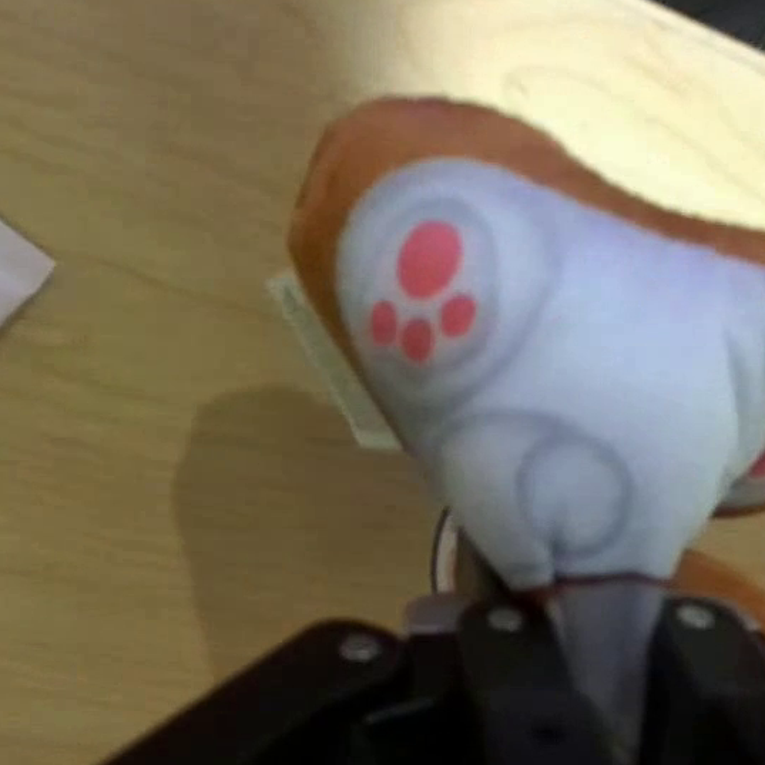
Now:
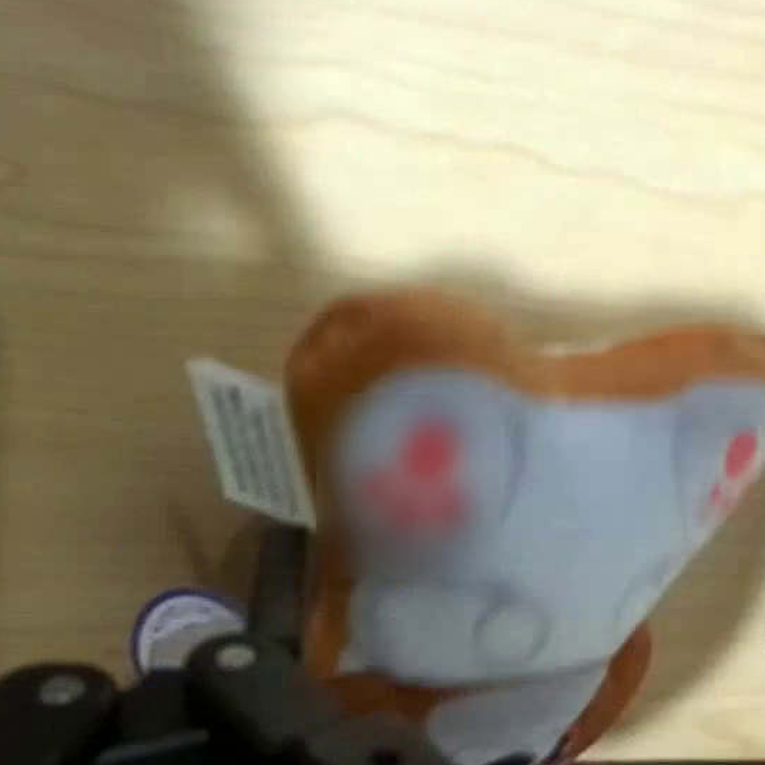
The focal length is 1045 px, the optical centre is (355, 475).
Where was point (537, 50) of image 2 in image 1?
hidden
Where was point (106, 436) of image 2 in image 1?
[118, 581]
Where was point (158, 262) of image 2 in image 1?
[197, 437]
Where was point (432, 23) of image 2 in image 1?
hidden
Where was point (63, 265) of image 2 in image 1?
[108, 428]
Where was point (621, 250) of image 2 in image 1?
hidden
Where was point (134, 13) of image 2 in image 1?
[216, 222]
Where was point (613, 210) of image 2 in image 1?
hidden
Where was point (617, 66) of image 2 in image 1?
hidden
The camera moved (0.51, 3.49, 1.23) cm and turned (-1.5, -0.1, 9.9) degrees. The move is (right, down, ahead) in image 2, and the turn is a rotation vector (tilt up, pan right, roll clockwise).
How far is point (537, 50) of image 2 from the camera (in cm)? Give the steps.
Match in image 1: hidden, so can't triangulate
Depth by eye ≈ 21.2 cm
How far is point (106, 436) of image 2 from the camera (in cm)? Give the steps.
Match in image 1: (118, 581)
Lens distortion: small
Corrected for the turn = (118, 581) rotated by (1.5, 0.1, -9.9) degrees = (140, 592)
Disparity in y = 592 − 436 = 156 px
Pixels from centre = 592 − 475 = 117 px
Depth = (focal length × move down − pixels from centre × move ahead) ÷ disparity = (1045 × 3.49 − 117 × 1.23) ÷ 156 = (3647.05 − 143.91) ÷ 156 = 3503.14 ÷ 156 = 22.5 cm
